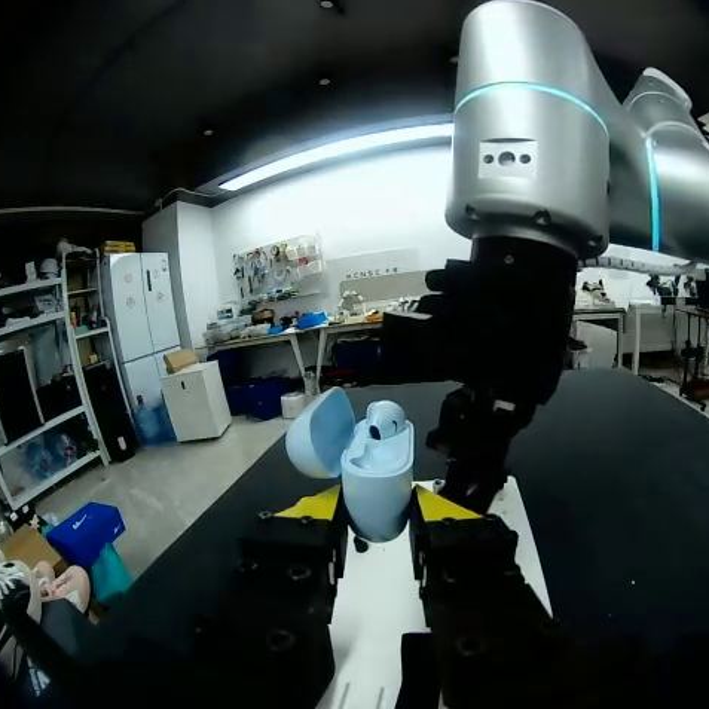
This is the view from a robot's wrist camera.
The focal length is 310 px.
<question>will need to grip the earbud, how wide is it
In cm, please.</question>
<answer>1.4 cm.</answer>
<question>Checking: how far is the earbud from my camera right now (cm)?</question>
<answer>11.3 cm.</answer>
